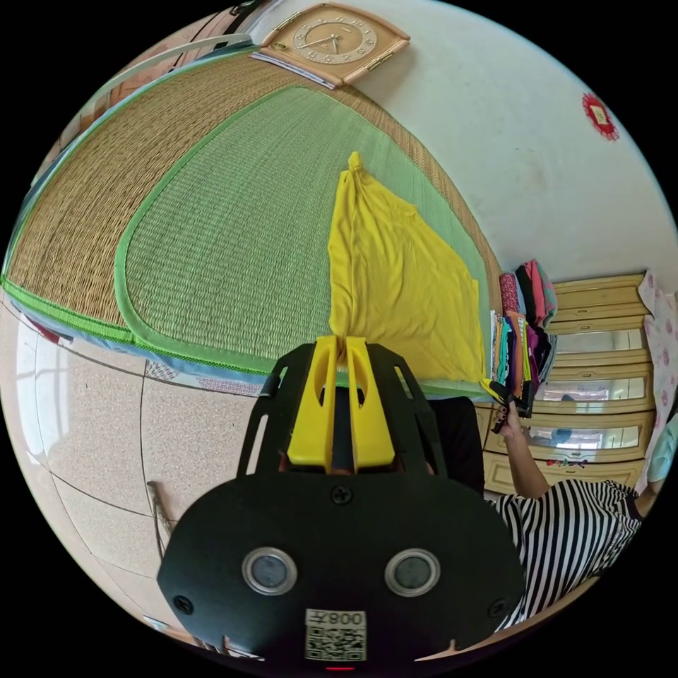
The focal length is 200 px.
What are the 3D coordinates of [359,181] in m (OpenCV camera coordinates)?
(0.034, -0.304, 0.298)

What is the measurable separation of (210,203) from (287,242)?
0.367 feet

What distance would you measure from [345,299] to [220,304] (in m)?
0.15

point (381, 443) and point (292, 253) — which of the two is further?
point (292, 253)

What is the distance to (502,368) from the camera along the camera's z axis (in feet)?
2.53

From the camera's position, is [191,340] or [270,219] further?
[270,219]

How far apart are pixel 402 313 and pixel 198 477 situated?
87.5 centimetres

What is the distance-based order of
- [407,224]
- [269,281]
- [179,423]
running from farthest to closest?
1. [179,423]
2. [407,224]
3. [269,281]

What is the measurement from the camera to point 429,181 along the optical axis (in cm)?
52.8

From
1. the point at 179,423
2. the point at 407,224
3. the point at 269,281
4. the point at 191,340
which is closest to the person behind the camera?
the point at 191,340

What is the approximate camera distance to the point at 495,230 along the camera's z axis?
2.970ft

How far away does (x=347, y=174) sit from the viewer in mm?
282

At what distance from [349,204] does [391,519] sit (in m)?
0.36

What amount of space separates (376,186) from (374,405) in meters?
0.43

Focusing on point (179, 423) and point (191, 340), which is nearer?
point (191, 340)

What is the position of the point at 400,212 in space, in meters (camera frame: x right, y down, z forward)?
(0.129, -0.291, 0.374)

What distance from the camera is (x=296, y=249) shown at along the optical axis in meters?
0.23

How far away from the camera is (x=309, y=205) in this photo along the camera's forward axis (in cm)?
25.2

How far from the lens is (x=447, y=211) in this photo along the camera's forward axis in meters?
0.59

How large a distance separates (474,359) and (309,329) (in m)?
0.61

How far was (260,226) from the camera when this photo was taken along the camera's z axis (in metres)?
0.21

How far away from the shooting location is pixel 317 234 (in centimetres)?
25.6

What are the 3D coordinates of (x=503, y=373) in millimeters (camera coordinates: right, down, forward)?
(781, 139, 763)
